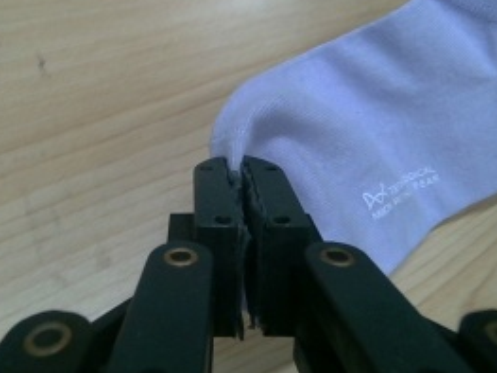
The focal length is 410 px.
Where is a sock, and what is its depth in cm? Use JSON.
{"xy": [424, 110], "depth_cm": 15.8}
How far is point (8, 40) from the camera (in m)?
0.20
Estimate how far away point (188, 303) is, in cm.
6.0
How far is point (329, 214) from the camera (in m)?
0.13
